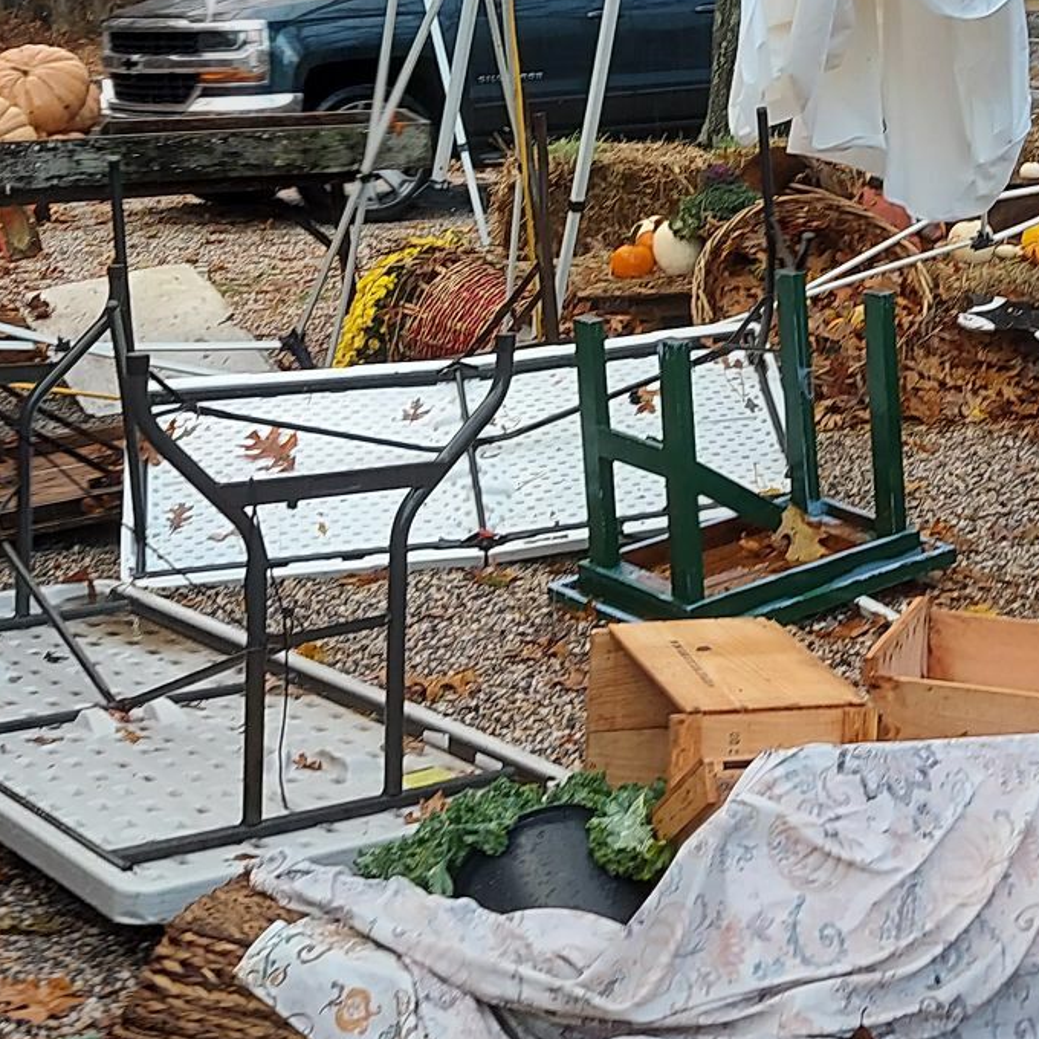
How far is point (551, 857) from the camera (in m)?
4.086
